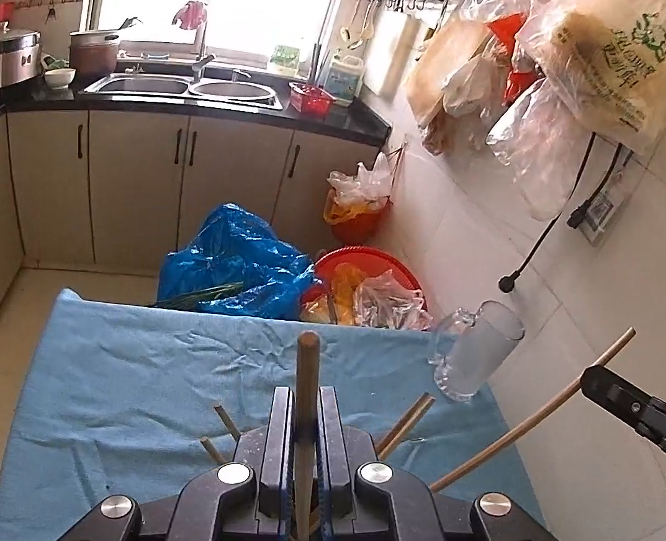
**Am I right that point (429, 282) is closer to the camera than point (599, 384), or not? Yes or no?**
No.

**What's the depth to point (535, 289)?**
About 68.6 centimeters from the camera.

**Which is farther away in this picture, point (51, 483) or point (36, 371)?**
I'd go with point (36, 371).

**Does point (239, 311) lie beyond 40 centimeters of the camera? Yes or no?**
Yes.

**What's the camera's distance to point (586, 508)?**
Point (586, 508) sits about 45.8 centimeters away.

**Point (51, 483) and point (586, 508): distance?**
The distance is about 79.3 centimeters.

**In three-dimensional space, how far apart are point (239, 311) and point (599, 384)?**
I'd say 62.9 centimeters.

